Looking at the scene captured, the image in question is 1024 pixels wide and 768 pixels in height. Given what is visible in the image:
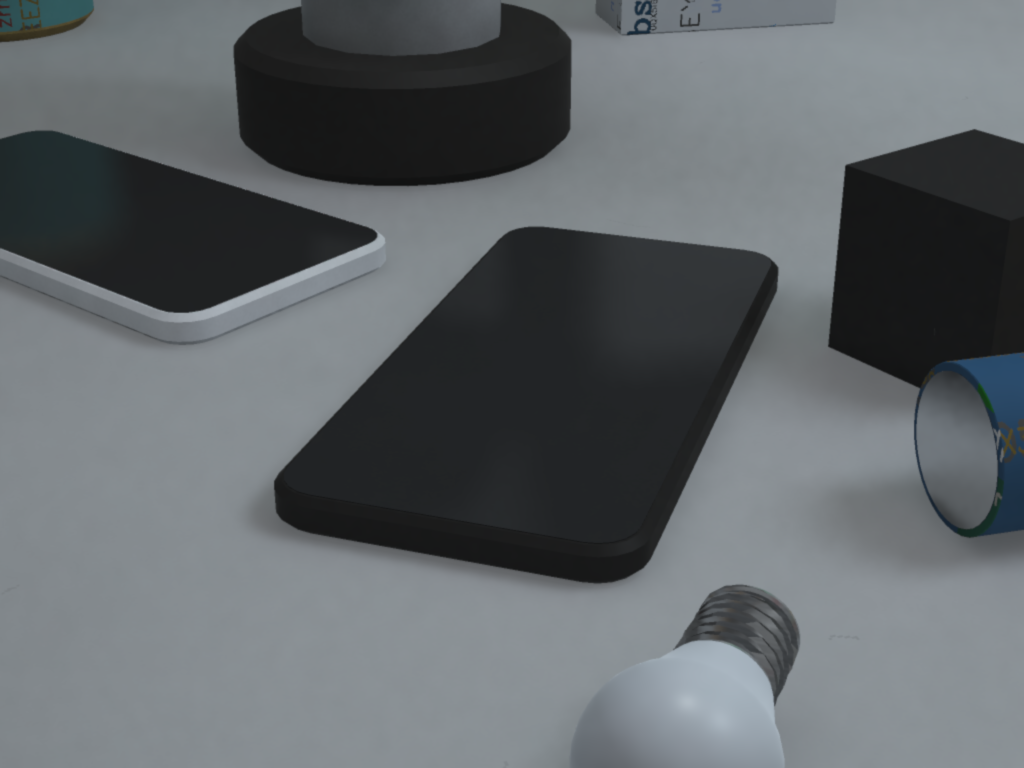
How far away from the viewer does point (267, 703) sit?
256mm

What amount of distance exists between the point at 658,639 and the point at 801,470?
0.07 m

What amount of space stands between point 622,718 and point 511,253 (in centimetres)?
21.4

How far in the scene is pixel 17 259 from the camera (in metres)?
0.41

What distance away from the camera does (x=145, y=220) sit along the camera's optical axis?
0.43 metres

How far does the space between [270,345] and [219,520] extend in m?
0.08

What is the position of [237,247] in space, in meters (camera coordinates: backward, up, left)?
(-0.413, 0.035, 0.071)

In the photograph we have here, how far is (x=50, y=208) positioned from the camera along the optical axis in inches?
17.32

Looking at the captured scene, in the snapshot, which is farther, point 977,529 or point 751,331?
point 751,331

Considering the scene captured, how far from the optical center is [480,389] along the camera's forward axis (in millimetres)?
339

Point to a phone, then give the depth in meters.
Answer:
(540, 407), 0.332 meters

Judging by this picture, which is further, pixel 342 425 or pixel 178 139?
pixel 178 139

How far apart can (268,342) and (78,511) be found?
8.3cm

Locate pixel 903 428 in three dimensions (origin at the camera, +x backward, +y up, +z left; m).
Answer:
(-0.341, -0.009, -0.083)

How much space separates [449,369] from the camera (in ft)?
1.14

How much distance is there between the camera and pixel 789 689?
0.26 metres

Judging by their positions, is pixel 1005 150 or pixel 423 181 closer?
pixel 1005 150

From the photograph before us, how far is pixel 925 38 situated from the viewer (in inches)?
25.31
